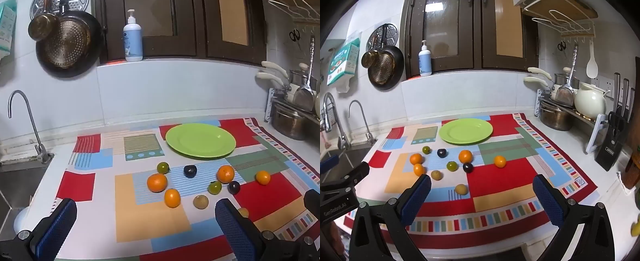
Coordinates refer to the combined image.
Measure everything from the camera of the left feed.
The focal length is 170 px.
Which has the larger depth value, the spot at pixel (207, 124) or the spot at pixel (114, 224)?

the spot at pixel (207, 124)

Please compare the spot at pixel (88, 76) and the spot at pixel (103, 211) and say which is nearer to the camera.

the spot at pixel (103, 211)

Which one is deeper in the image, the spot at pixel (202, 259) or the spot at pixel (149, 130)?

the spot at pixel (149, 130)

How far is the spot at pixel (176, 116) from where the picture was taken?

0.602 m

How far is the spot at pixel (103, 211) located from the spot at pixel (176, 116)?

0.417 m

What's the straight distance from the spot at pixel (202, 259) over to the spot at pixel (114, 224)?

0.159 m

How long would a straight line from the spot at pixel (88, 76) to the spot at pixel (207, 124) be?

0.436 m

